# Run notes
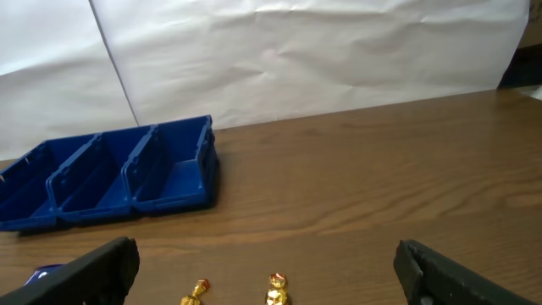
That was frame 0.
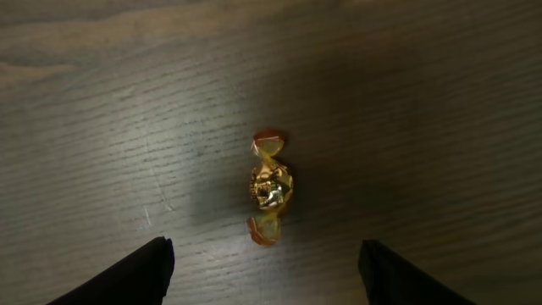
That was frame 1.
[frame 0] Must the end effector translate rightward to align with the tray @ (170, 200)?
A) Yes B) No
B) No
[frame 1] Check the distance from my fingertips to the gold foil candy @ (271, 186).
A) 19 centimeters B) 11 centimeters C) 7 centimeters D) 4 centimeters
D) 4 centimeters
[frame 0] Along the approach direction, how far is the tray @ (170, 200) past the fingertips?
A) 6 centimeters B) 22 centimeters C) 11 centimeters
B) 22 centimeters
